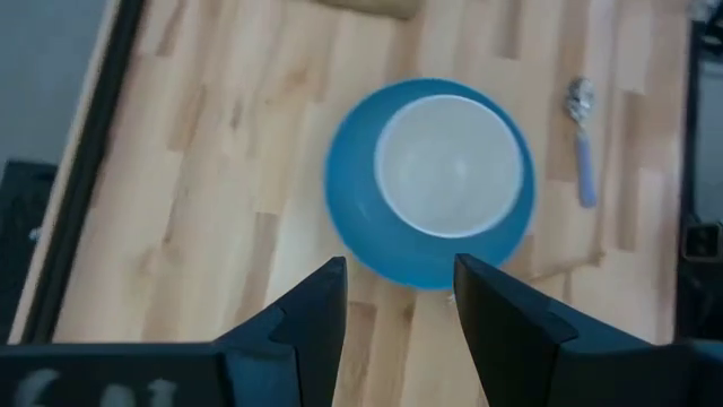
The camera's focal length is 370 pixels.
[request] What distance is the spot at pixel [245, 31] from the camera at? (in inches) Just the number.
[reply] 18.5
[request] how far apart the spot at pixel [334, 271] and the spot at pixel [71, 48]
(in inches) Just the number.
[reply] 67.9
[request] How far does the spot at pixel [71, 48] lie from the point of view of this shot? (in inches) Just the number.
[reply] 51.8
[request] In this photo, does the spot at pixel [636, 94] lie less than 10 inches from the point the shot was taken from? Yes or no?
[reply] no
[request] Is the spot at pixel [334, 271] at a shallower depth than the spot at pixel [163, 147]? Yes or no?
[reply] yes
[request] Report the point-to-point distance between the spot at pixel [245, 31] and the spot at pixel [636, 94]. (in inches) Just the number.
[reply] 20.6
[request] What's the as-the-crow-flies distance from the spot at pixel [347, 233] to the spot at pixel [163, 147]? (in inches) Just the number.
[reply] 9.9
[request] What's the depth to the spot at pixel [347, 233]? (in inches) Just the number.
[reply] 16.3
